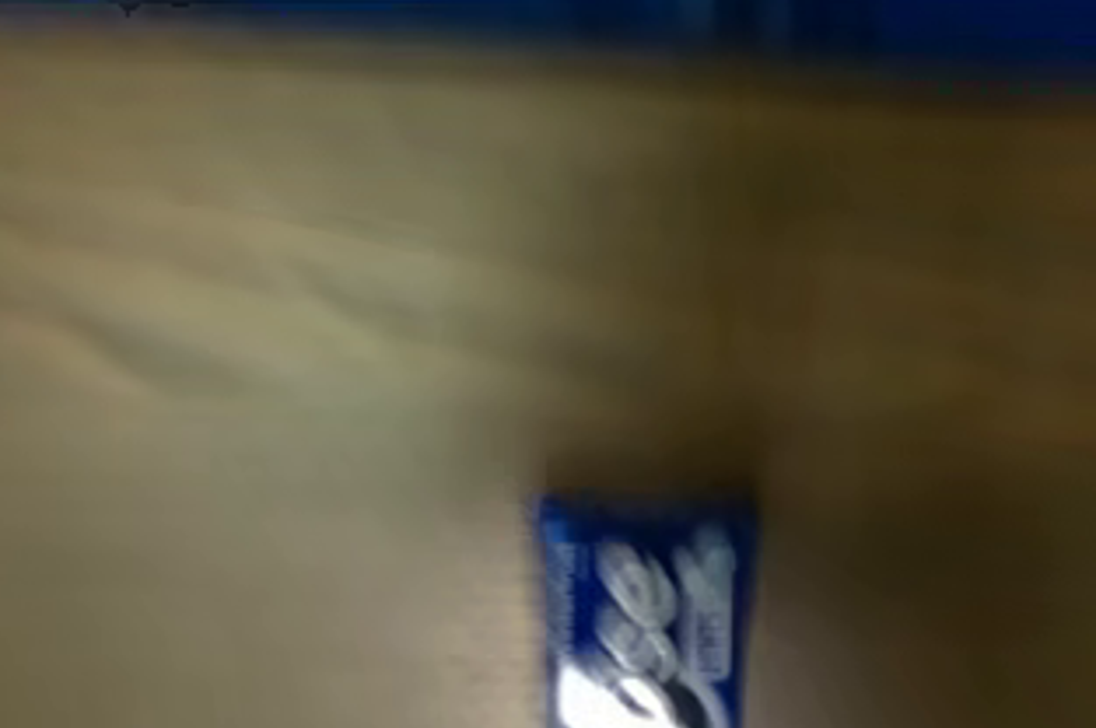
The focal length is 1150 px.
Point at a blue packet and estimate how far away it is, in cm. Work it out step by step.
Pixel: (646, 565)
Endpoints: (549, 713), (739, 718)
Span in the image = sqrt((739 - 549)^2 + (718 - 713)^2) = 190 px
Physical span: about 3.0 cm
Distance from the camera = focal length * physical span / span in the image = 1150 * 3.0 / 190 = 18.2 cm
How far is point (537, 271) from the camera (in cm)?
19.7
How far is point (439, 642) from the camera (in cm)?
20.2
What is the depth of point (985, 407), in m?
0.200
